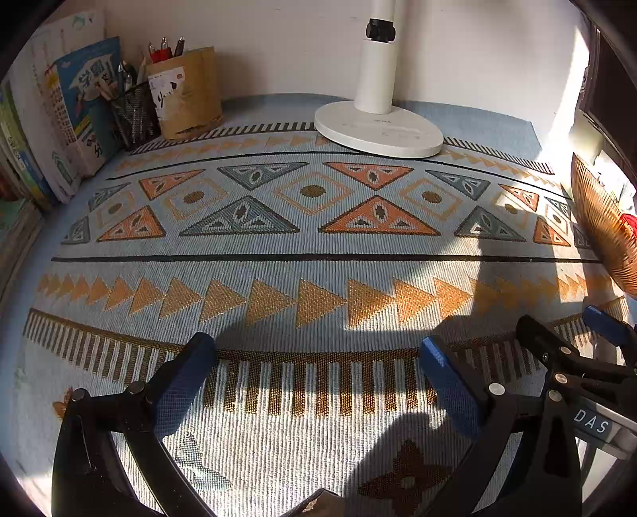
* **the spot at column 493, row 309 distance from lens (centimetres):** 12.0
* **the spot at column 234, row 258 minus the spot at column 223, row 337 depth (centimetres):** 2.9
* **lens-to-spot at column 263, row 292 distance (centimetres):** 12.8
* **the spot at column 188, row 321 z distance from camera (centimetres):** 11.6
* **dist the spot at column 418, row 399 to the spot at column 188, row 321 (centimetres):** 12.3
* **the spot at column 336, row 317 z-depth (centimetres):** 12.0
* **camera-to-spot at column 418, row 399 distance (centimetres):** 9.4
